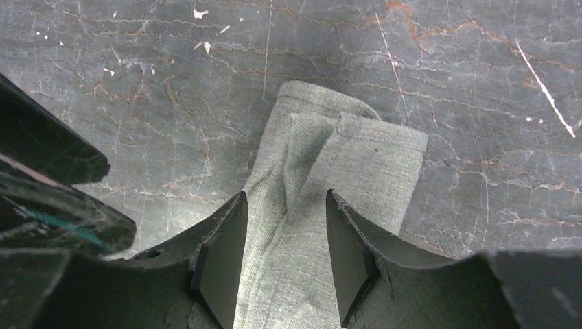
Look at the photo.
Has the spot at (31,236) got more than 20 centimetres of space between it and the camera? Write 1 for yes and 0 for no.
0
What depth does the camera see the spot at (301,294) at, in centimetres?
17.2 centimetres
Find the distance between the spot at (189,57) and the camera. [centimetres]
20.7 centimetres
